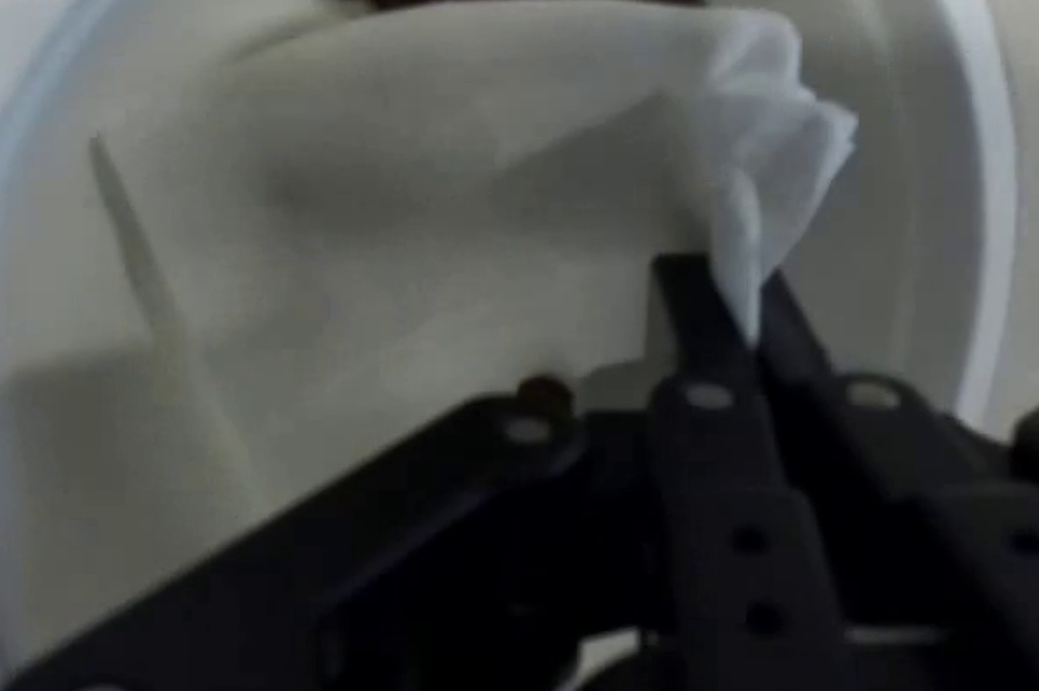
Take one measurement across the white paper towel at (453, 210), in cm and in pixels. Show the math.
Actual span ≈ 9.4 cm
Edge pixels: (150, 317), (804, 88)
Span in the image = √((804 - 150)² + (317 - 88)²) = 693 px
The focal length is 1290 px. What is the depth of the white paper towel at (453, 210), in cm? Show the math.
Depth = focal length · actual span / span in the image = 1290 · 9.4 / 693 = 17.5 cm
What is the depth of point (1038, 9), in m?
0.22
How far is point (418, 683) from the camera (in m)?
0.11
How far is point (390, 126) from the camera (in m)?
0.17
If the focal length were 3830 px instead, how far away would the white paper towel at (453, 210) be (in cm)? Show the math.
Depth = focal length · actual span / span in the image = 3830 · 9.4 / 693 = 52.0 cm
